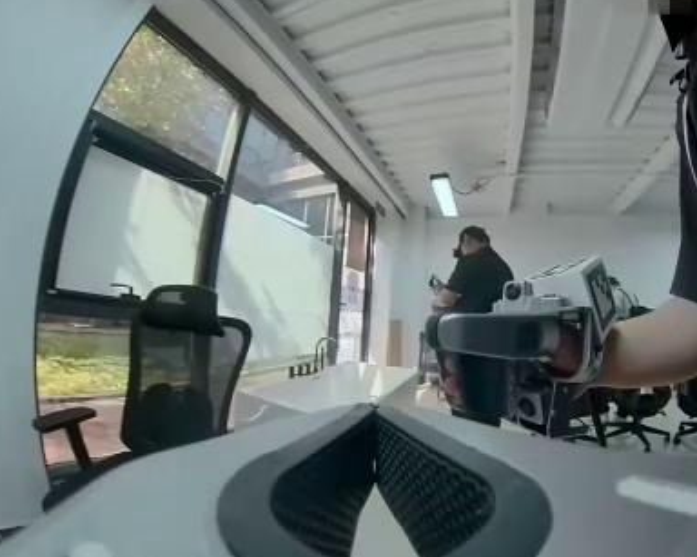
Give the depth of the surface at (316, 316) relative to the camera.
approx. 2.81 metres

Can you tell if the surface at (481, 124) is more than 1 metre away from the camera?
yes

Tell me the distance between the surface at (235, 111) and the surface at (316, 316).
approx. 1.99 metres

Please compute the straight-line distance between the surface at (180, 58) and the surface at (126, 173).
approx. 0.83 metres

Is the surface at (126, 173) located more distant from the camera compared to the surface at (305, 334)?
no

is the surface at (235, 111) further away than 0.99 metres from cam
yes

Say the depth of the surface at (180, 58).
approx. 1.29 metres

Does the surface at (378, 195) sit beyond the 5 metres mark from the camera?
no

